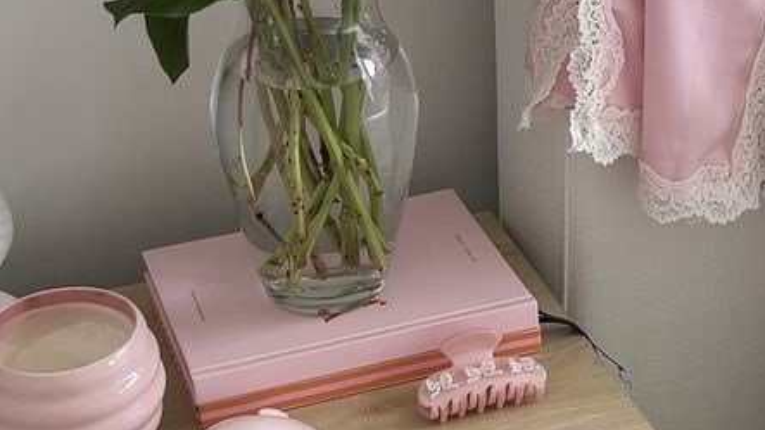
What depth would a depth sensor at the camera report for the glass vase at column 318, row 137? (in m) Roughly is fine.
1.5m
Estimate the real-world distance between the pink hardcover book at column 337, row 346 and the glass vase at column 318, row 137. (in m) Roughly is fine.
0.1m
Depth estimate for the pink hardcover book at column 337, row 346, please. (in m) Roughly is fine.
1.5m
